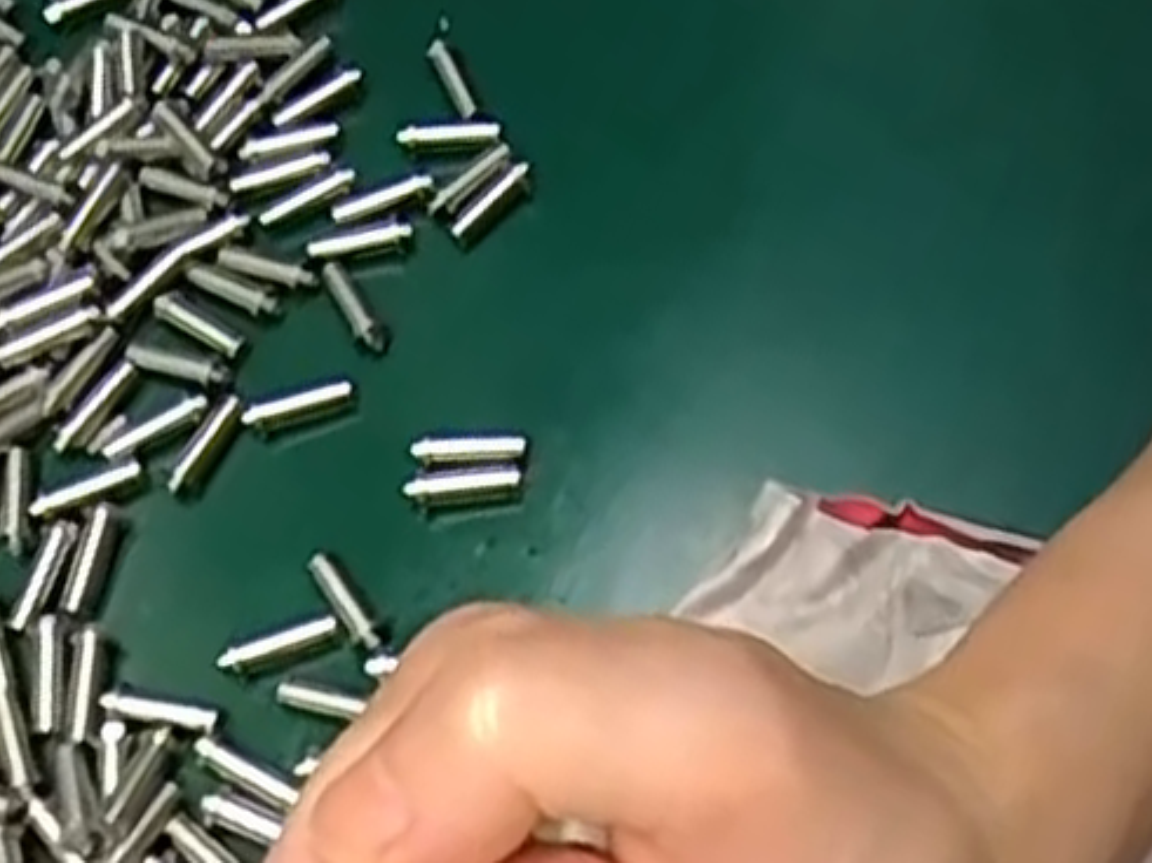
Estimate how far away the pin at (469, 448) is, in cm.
29.8
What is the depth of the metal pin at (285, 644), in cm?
28.2
